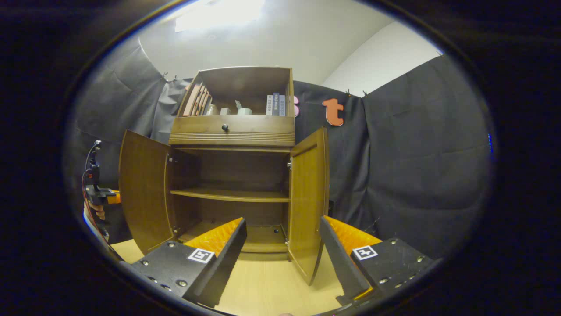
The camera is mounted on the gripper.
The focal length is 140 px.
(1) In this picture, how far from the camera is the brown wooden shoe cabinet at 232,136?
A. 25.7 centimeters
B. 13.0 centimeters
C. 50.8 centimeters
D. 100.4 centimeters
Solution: C
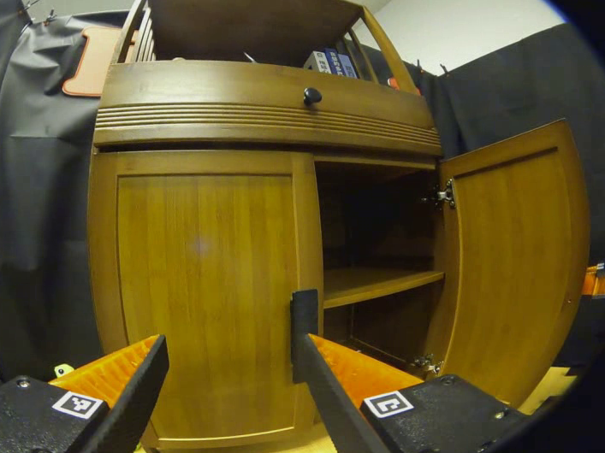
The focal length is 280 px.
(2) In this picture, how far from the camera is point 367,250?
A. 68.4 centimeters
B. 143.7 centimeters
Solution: A
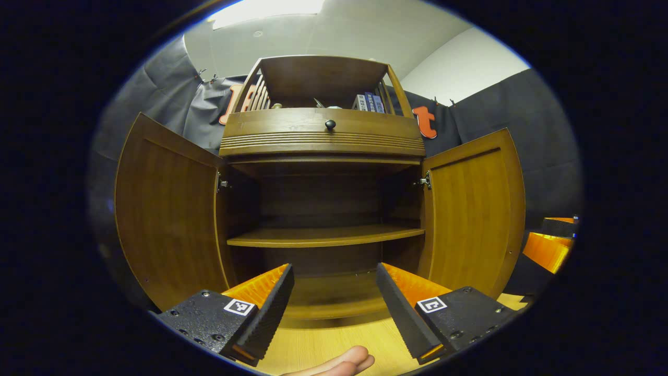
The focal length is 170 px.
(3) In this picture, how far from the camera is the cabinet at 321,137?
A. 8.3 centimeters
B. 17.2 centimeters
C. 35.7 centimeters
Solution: C
